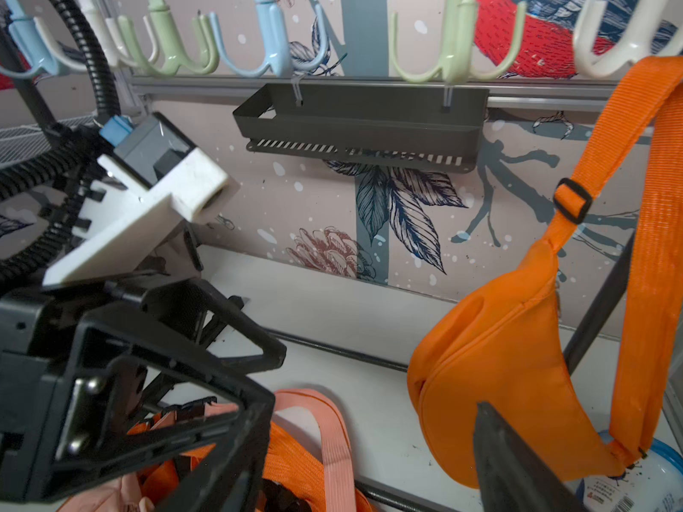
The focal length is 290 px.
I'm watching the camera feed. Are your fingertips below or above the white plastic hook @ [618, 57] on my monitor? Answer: below
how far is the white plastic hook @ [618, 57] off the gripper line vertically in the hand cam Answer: up by 10.9 cm
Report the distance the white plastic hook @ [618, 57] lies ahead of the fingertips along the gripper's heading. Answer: approx. 13.6 cm
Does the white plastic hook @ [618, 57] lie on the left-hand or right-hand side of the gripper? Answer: right
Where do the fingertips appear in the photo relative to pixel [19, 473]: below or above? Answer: above
